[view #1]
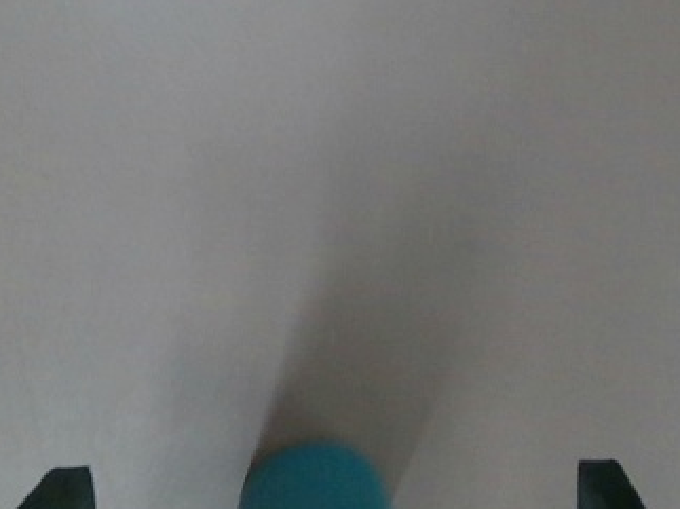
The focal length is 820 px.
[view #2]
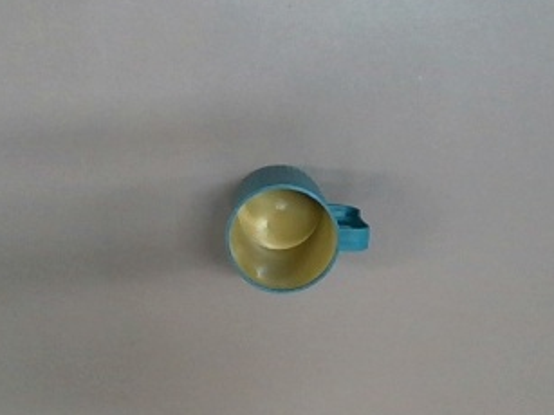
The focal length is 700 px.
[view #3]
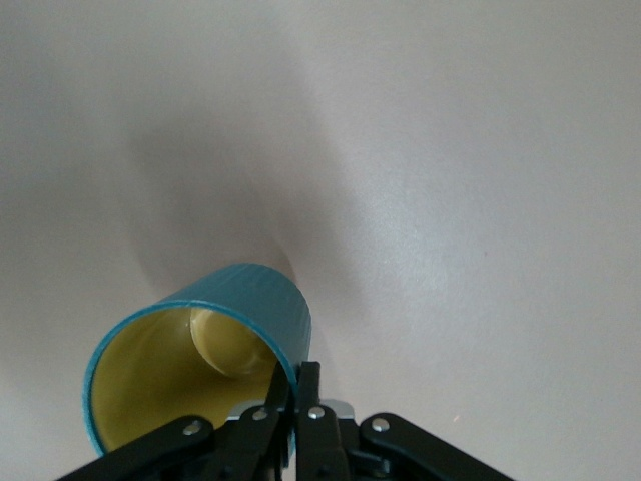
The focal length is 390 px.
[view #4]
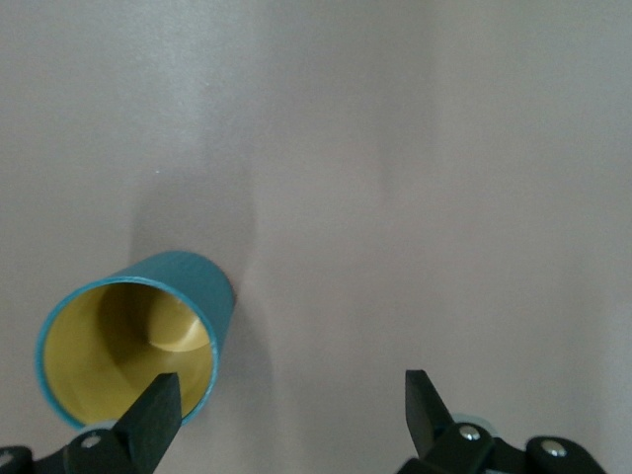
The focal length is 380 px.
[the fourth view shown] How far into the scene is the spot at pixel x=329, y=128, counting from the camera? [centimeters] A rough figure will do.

26cm

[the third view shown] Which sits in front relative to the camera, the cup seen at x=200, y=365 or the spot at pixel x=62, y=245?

the cup seen at x=200, y=365

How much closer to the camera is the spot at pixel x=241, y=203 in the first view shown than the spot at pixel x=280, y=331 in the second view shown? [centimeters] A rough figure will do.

24cm

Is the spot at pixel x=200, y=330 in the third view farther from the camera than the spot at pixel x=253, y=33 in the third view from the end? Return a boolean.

false

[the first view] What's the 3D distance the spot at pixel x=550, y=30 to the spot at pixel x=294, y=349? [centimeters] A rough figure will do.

19cm

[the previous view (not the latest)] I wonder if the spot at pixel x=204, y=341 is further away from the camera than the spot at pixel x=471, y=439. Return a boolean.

false

